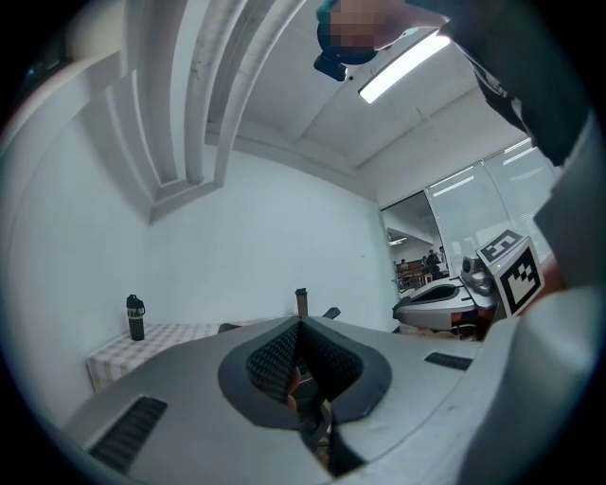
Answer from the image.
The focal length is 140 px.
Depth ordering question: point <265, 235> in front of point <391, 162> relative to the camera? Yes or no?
Yes
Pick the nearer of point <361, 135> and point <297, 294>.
point <297, 294>
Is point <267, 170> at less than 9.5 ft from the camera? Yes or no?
Yes
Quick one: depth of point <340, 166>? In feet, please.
8.0
